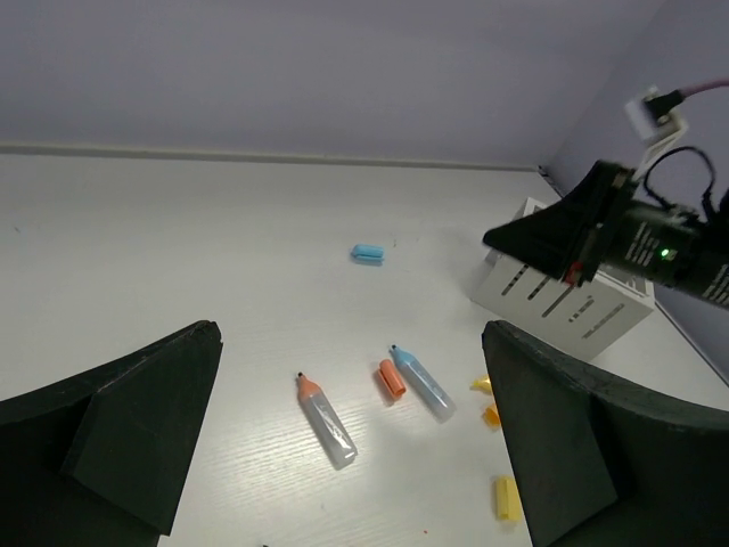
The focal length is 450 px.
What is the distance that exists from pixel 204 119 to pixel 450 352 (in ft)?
1.595

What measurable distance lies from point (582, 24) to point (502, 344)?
839 mm

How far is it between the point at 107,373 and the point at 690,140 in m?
0.932

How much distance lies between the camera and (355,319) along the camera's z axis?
0.546 meters

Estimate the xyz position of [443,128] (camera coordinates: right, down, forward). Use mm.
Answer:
(141, -283, 829)

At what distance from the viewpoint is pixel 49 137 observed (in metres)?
0.596

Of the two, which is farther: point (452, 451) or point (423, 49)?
point (423, 49)

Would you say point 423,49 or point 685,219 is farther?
point 423,49

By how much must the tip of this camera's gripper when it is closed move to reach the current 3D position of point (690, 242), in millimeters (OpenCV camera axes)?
(235, -43, 164)

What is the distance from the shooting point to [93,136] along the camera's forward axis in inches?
24.24

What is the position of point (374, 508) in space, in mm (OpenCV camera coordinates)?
(6, 210, 406)

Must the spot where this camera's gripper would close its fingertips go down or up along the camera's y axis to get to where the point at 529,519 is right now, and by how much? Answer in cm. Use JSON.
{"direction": "down", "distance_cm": 4.5}

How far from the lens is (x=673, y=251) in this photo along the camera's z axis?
31.7 centimetres

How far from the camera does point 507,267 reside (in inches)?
22.64

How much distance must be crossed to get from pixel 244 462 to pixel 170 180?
0.397 meters

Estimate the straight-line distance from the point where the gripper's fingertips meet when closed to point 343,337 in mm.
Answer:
377

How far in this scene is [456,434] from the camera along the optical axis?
48.4 cm

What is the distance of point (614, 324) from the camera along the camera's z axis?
564 millimetres

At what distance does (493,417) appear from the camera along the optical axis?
1.648 ft

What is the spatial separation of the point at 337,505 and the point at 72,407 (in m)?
0.368

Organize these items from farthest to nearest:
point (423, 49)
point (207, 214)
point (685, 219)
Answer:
point (423, 49) → point (207, 214) → point (685, 219)

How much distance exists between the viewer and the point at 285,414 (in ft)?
1.441

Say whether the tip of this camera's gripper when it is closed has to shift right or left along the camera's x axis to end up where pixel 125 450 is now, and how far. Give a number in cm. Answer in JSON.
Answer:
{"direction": "left", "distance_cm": 4.6}

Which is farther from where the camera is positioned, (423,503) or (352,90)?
(352,90)

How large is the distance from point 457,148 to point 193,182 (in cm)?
51.2

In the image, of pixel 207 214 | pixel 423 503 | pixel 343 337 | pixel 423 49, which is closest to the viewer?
pixel 423 503

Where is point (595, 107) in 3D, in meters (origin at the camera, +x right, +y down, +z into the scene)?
(0.466, -0.353, 0.905)
